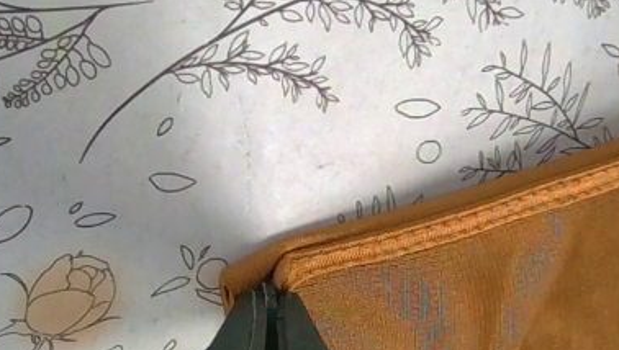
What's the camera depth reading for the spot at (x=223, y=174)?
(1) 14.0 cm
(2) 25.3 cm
1
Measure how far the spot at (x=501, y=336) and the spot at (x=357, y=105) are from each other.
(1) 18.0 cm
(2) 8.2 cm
2
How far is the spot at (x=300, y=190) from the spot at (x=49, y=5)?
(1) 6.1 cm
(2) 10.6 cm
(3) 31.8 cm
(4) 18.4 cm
1
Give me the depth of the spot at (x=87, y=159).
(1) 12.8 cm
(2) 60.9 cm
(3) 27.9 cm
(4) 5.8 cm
1
